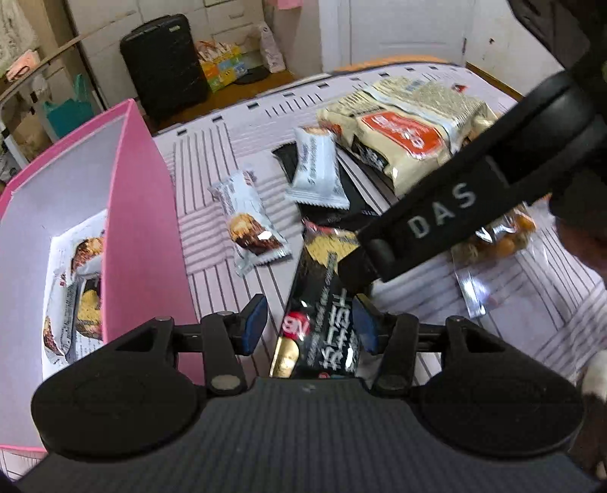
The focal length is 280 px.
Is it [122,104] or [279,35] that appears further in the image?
[279,35]

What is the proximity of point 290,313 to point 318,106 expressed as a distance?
0.284 m

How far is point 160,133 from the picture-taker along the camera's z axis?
14.63 inches

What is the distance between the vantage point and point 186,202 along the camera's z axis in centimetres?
26.7

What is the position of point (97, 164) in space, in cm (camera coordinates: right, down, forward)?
(-22.7, -7.6, 23.9)

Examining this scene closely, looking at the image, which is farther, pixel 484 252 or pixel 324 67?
pixel 324 67

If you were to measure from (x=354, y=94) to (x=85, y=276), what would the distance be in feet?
1.047

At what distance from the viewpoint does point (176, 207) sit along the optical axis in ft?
0.869

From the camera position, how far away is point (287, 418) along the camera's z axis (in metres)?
0.047

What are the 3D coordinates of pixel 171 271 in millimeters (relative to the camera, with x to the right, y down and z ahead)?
(-93, 26, 179)

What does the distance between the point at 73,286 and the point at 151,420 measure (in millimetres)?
247

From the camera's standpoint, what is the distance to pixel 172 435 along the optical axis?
3.8 centimetres

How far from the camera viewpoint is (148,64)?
1.002 m

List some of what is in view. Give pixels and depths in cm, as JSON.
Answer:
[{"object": "suitcase", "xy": [163, 64], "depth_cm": 104.9}, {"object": "red label", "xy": [410, 128], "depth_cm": 21.5}, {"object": "black snack bar", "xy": [323, 322], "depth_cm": 16.3}, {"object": "pink box", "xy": [140, 212], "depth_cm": 15.6}]

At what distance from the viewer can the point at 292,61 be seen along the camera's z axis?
135.2cm

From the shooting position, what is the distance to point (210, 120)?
36.8 cm

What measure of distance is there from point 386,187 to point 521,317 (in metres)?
0.160

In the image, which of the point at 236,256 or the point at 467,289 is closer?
the point at 467,289
